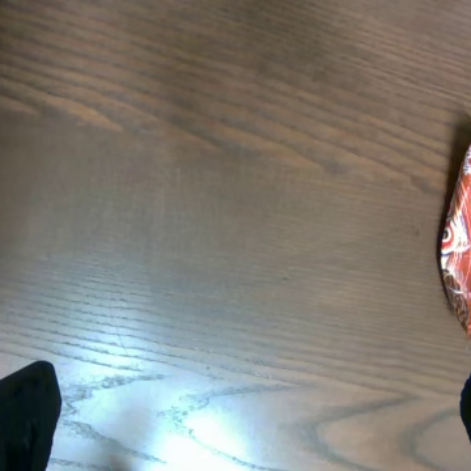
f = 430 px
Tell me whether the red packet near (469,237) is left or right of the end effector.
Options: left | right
right
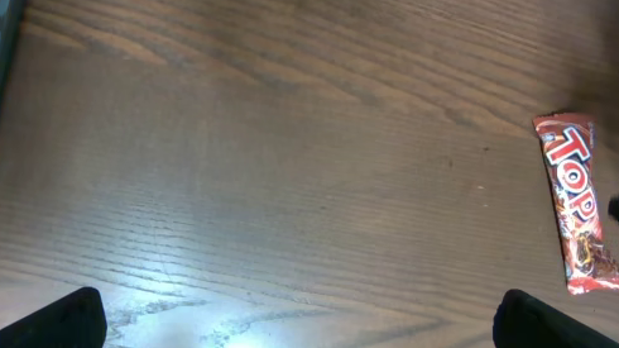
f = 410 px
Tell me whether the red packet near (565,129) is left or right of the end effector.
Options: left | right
right
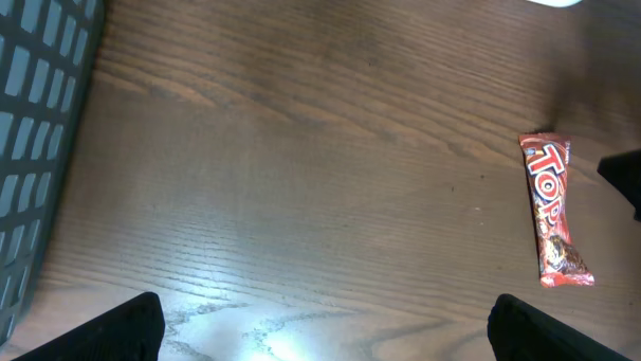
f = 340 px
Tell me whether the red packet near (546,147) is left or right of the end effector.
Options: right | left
right
